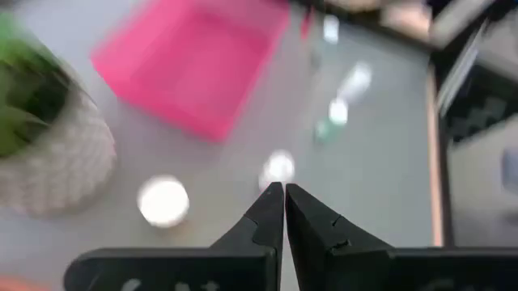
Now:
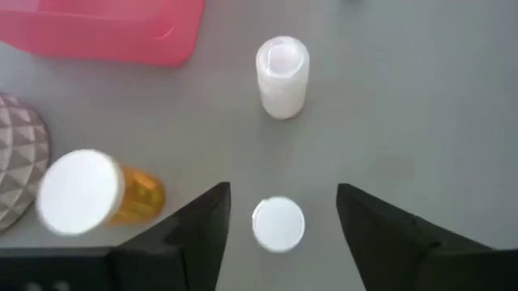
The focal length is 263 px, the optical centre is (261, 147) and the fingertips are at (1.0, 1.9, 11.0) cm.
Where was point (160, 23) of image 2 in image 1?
[215, 125]
